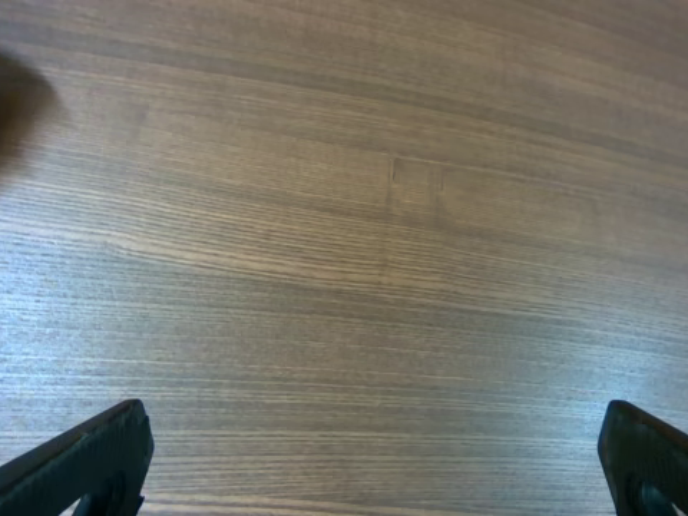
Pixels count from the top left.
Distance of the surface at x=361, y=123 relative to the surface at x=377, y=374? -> 0.17 m
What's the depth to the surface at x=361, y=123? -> 0.33 m
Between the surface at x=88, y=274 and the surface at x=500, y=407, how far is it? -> 0.25 m
